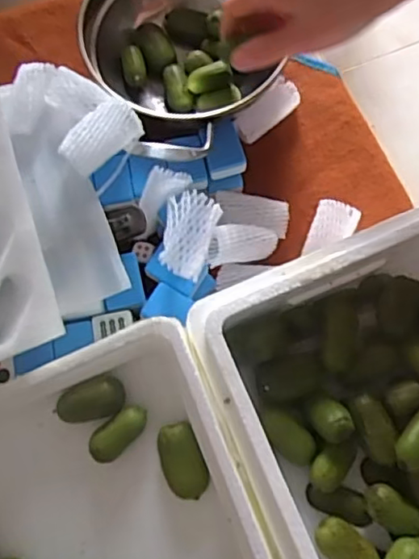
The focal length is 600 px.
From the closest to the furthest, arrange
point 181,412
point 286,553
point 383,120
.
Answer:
point 286,553 < point 181,412 < point 383,120

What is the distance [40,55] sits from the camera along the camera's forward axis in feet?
1.849

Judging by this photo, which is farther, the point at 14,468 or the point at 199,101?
the point at 199,101

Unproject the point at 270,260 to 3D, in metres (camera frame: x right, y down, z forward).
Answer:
(0.051, -0.016, 0.502)

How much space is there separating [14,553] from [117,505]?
80 millimetres

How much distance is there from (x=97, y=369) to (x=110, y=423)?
0.119ft

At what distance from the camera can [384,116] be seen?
1153mm

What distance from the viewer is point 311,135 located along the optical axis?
540mm

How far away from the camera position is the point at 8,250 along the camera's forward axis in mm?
393

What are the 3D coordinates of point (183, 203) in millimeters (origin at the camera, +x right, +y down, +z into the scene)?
(-19, -56, 437)

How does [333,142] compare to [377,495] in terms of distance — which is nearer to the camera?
[377,495]

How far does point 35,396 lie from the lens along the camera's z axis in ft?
1.357

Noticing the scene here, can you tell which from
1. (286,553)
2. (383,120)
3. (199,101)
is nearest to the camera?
(286,553)

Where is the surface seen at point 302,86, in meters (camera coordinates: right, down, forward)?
(0.086, -0.180, 0.548)

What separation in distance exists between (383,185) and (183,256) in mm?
208

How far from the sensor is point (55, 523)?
1.375 feet

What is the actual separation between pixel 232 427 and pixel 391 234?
0.167 m

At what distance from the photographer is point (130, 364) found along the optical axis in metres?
0.410

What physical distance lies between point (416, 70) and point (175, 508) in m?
0.985

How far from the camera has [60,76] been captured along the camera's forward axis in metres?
0.443

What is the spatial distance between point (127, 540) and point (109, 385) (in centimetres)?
10.5

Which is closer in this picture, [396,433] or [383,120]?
[396,433]

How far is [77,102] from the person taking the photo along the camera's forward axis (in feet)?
1.457
